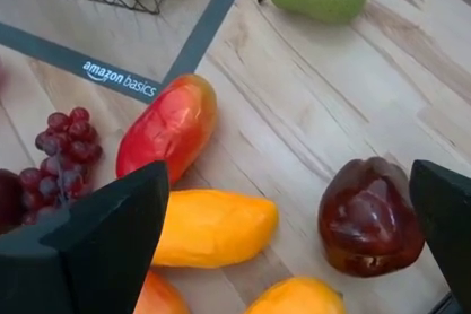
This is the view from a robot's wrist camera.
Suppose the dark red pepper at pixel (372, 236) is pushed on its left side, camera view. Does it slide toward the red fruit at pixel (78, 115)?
No

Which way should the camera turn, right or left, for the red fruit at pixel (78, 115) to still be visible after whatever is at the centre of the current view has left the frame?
Left

